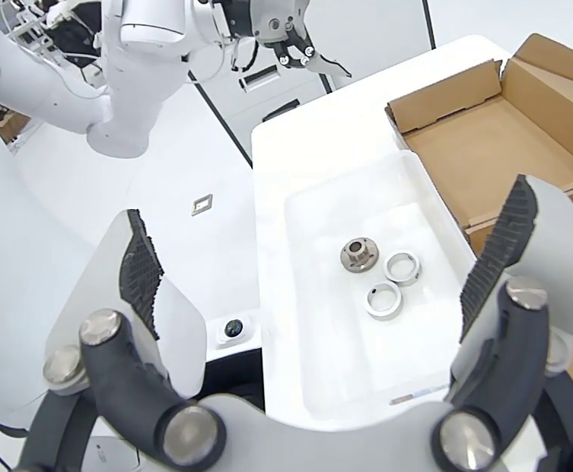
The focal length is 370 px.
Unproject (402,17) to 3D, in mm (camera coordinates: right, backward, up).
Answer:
(329, -981, 645)

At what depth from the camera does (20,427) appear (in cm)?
47.5

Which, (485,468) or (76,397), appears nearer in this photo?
(485,468)

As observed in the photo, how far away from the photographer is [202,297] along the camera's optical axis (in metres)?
1.586

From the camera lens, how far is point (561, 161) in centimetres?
46.4

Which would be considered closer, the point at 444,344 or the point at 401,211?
the point at 444,344

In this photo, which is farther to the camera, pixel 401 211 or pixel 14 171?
pixel 401 211

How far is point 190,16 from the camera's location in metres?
0.379

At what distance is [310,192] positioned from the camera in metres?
0.521

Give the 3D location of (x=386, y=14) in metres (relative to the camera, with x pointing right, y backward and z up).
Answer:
(0.280, -0.974, 0.646)

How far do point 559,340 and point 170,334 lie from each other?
52.7 centimetres

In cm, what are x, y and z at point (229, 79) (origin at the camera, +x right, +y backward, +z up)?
(-18.7, -110.0, 47.6)

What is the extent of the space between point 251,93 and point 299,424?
0.973m

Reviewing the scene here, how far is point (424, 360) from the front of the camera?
15.98 inches

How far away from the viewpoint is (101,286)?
0.317ft

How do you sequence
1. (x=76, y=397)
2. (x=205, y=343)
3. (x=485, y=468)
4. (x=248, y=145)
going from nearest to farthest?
(x=485, y=468) → (x=76, y=397) → (x=205, y=343) → (x=248, y=145)

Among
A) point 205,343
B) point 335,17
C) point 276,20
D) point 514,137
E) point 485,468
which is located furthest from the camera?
point 335,17

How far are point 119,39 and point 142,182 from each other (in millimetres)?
2211

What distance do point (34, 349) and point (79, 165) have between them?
326.9cm

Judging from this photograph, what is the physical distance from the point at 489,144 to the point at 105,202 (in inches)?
99.61

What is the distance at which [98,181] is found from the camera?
2823 mm

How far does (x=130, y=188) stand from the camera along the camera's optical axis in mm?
2531

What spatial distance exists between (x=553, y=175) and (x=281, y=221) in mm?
434
